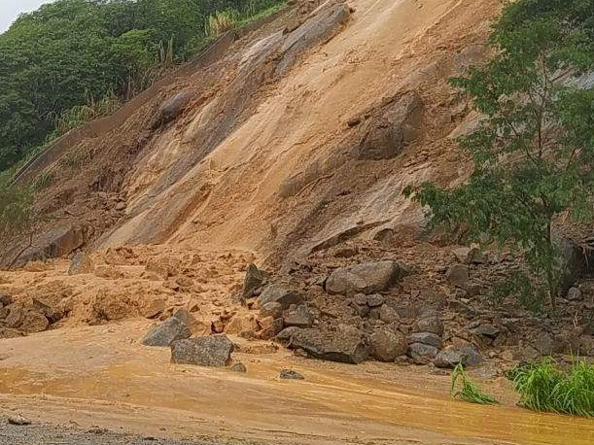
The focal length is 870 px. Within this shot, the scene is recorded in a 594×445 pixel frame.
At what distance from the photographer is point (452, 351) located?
1053 centimetres

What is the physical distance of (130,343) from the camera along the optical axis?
1119 centimetres

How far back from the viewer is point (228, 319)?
1239 cm

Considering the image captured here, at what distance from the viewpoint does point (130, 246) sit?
1893 cm

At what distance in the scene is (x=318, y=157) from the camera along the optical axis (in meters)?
18.0

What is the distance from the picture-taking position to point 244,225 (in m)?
17.7

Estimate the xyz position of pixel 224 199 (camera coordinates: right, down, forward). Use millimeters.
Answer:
(-1603, -501, 19125)

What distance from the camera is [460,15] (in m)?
20.7

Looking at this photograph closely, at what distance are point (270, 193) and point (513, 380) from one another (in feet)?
31.0

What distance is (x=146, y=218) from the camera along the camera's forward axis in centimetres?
2028

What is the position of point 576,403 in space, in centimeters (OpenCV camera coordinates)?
(252, 165, 846)

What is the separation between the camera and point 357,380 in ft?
31.3

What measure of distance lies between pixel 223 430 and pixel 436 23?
1625 centimetres

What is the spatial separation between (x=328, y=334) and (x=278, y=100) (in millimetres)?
11821

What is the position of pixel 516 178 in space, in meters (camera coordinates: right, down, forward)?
(2.57, -0.53, 10.78)

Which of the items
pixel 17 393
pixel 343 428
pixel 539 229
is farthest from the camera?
pixel 539 229

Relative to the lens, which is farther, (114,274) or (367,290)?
(114,274)

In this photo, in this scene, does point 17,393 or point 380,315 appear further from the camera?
point 380,315

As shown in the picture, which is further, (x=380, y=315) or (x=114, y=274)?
(x=114, y=274)

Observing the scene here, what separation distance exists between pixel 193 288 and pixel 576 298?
5847 mm

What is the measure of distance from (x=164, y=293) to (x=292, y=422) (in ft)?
23.4

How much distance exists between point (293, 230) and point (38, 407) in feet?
29.2

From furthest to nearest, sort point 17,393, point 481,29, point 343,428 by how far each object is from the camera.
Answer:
point 481,29
point 17,393
point 343,428
